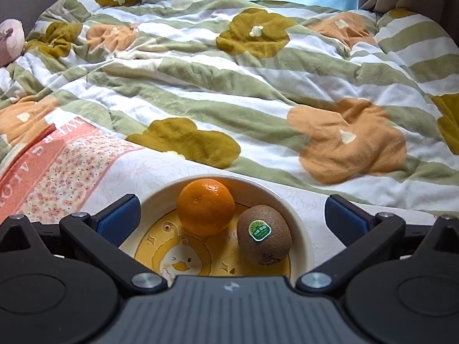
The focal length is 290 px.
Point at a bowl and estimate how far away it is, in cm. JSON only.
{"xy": [214, 254], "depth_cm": 27.7}
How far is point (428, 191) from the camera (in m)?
0.464
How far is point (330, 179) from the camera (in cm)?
54.1
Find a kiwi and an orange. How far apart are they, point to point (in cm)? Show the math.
Kiwi: pixel (265, 246), depth: about 24.3 cm
Orange: pixel (205, 204), depth: about 27.0 cm
Difference across the image: about 6.4 cm
Depth difference = 27.0 - 24.3 = 2.7 cm
Distance = sqrt(difference across the image^2 + depth difference^2) = sqrt(6.4^2 + 2.7^2) = 6.9 cm
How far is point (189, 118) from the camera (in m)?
0.711
